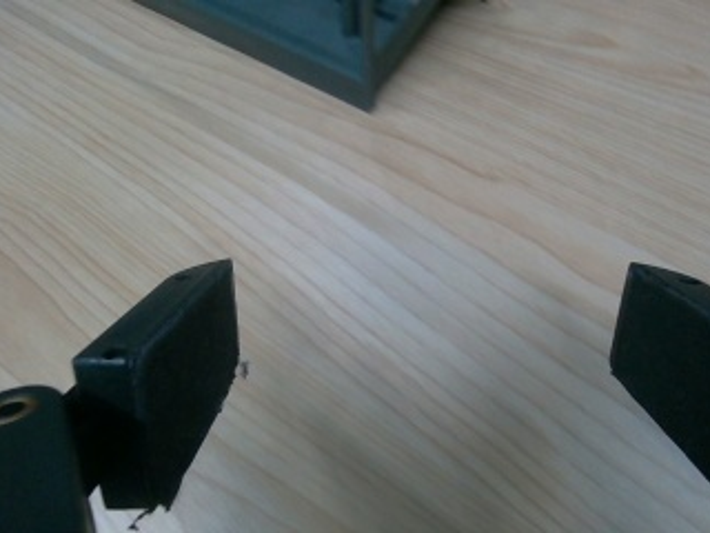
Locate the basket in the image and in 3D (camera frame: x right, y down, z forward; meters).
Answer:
(331, 36), at (-0.009, -0.088, 0.184)

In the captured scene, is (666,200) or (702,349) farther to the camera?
(666,200)

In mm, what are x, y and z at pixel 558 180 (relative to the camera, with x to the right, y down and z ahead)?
(69, -29, 160)

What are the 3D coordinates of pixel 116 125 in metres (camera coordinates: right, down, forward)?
(-0.093, -0.055, 0.191)

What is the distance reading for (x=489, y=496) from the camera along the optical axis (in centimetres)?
11.2

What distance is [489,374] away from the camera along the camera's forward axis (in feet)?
0.42

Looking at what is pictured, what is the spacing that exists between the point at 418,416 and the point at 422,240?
0.05 meters

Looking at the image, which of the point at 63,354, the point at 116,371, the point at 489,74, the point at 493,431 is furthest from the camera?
the point at 489,74

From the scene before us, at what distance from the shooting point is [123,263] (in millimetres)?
156

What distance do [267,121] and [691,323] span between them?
156mm

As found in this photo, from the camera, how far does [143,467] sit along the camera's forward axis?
66mm

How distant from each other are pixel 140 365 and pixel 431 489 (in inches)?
3.12

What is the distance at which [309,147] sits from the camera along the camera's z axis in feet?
0.58

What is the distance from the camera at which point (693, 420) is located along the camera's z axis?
7.3 centimetres

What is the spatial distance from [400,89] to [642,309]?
135 mm

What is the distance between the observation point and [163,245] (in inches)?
6.24

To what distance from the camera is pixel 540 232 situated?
0.490 ft

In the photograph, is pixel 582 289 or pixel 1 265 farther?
pixel 1 265
